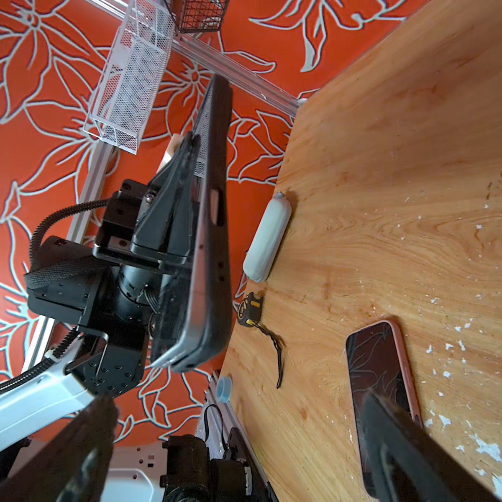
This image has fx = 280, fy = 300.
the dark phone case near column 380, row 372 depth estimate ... 30 centimeters
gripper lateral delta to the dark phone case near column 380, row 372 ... Right by 14 centimeters
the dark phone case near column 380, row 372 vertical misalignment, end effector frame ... Down by 16 centimeters
